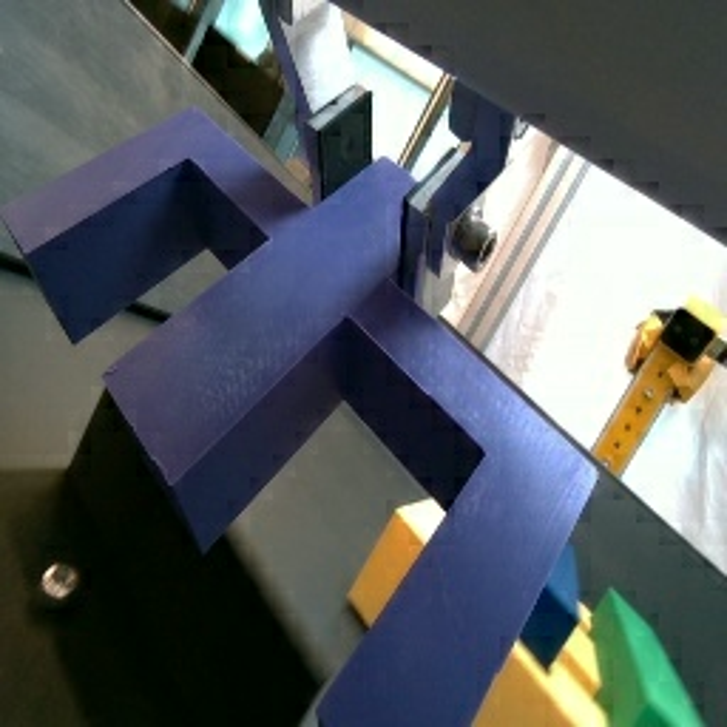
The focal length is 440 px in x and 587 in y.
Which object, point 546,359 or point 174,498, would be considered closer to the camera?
point 174,498

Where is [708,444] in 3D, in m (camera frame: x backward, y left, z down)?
(-0.539, -0.434, 0.075)

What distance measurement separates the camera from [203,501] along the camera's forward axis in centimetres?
13.7

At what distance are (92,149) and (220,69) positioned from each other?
10.289ft

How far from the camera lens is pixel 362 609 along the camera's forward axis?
254 mm

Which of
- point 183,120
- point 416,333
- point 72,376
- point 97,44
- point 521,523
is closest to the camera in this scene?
point 521,523

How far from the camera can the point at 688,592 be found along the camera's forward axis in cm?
44.3

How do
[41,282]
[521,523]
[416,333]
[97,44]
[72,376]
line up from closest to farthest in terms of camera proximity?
[521,523], [416,333], [41,282], [72,376], [97,44]

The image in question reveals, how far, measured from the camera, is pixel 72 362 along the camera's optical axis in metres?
0.249

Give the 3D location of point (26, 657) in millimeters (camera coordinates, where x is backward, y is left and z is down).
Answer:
(-121, 91, 61)

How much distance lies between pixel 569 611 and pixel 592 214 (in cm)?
54.2

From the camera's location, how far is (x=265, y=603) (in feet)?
0.442

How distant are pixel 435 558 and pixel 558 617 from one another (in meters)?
0.147

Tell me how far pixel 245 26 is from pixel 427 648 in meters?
3.682

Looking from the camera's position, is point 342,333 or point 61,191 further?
point 61,191

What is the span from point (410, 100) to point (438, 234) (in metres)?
3.035

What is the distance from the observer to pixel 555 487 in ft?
0.429

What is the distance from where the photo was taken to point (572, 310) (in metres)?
0.628

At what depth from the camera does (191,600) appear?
0.476ft

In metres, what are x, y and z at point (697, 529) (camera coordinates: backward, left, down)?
(-0.525, -0.408, 0.150)

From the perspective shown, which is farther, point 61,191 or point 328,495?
point 328,495

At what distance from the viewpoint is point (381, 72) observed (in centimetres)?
300.7

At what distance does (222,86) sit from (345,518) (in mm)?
3240
